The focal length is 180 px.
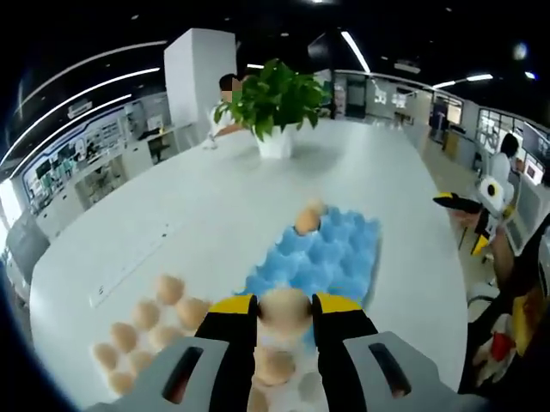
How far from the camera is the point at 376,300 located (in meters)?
0.159

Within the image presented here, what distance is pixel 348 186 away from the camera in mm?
304

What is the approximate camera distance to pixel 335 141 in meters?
0.457

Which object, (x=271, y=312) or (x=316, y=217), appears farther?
(x=316, y=217)

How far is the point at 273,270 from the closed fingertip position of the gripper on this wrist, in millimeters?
56

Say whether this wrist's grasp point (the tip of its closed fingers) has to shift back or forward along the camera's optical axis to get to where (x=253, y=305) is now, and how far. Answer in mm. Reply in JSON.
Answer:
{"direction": "back", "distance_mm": 28}

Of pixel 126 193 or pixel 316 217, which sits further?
pixel 126 193

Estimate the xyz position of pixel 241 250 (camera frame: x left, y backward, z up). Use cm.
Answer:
(5.1, -22.8, -5.2)

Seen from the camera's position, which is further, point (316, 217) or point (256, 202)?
point (256, 202)

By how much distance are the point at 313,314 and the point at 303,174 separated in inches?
11.07

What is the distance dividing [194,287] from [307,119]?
2.158 feet

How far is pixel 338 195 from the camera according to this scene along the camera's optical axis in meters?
0.290

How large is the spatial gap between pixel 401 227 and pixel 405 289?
98 millimetres

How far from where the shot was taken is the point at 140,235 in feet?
0.862

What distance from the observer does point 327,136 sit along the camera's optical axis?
48.8 cm

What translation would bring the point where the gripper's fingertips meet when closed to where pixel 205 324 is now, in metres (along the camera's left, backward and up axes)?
(0.035, 0.053, -0.006)

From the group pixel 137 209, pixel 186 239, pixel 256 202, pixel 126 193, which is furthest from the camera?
pixel 126 193

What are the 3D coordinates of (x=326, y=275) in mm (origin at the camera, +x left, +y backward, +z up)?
(-45, -166, -64)

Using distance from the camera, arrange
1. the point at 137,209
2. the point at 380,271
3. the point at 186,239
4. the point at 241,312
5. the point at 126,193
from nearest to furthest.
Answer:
1. the point at 241,312
2. the point at 380,271
3. the point at 186,239
4. the point at 137,209
5. the point at 126,193

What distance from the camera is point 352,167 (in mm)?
349

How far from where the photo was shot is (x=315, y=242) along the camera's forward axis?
19.3 cm

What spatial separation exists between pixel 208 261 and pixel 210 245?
0.026 metres

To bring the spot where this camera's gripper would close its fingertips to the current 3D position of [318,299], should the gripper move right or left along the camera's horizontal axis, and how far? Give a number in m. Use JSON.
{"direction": "right", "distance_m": 0.025}

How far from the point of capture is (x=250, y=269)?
0.678ft

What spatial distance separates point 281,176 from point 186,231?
0.198 metres

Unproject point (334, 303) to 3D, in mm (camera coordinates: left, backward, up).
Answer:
(-30, -90, -53)
